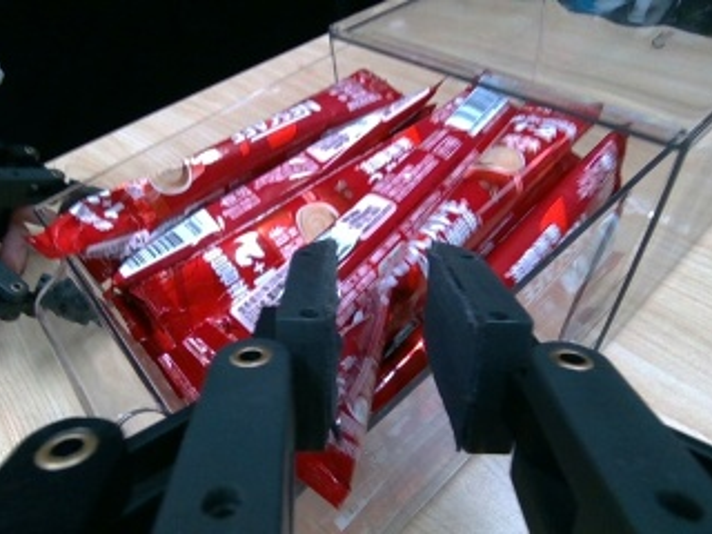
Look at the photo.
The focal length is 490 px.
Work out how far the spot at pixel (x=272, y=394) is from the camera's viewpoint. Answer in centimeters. The z-distance from the camera to the spot at pixel (x=272, y=394) is 6.2 centimeters.
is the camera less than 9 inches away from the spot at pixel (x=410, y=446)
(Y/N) Y
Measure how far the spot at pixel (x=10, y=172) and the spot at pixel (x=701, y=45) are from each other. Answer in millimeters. Going straight from the spot at pixel (x=10, y=172) to the spot at pixel (x=701, y=45) covers 397 millimeters.
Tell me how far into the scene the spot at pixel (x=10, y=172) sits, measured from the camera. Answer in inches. From the lens, the spot at pixel (x=10, y=172) is about 10.5 inches away.
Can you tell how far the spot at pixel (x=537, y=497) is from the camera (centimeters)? The camera is separated from the spot at pixel (x=537, y=497) by 6.8 centimeters.
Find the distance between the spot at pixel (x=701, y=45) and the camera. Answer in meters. Measured from the camera, the spot at pixel (x=701, y=45) is 0.275 meters away.
